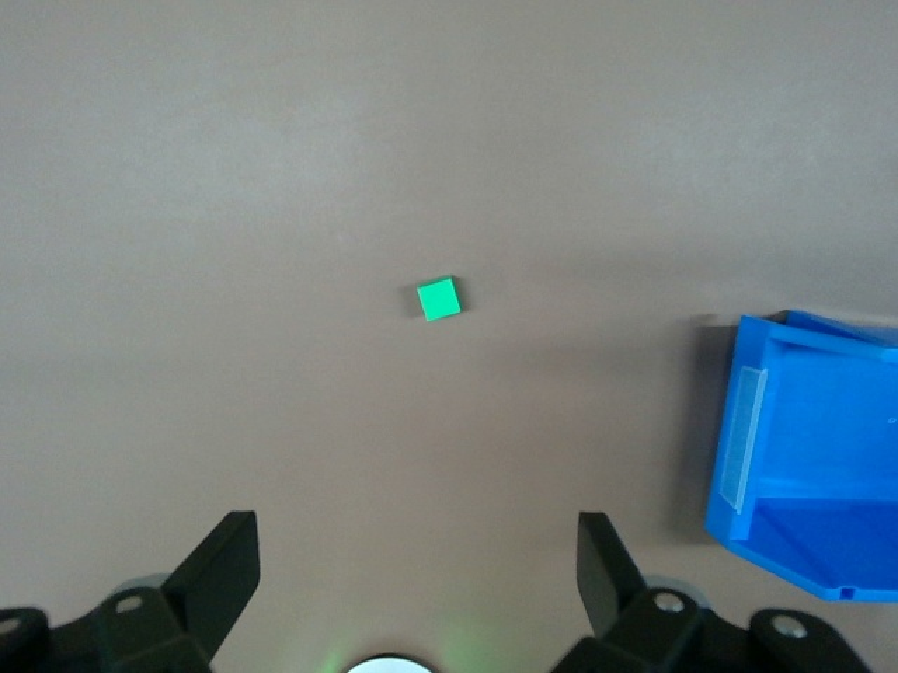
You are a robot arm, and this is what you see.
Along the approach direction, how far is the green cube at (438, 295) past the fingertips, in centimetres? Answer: 39.3
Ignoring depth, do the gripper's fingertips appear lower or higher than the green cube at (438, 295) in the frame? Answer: lower
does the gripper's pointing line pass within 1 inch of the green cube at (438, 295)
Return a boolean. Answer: false
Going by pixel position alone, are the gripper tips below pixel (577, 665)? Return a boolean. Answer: false
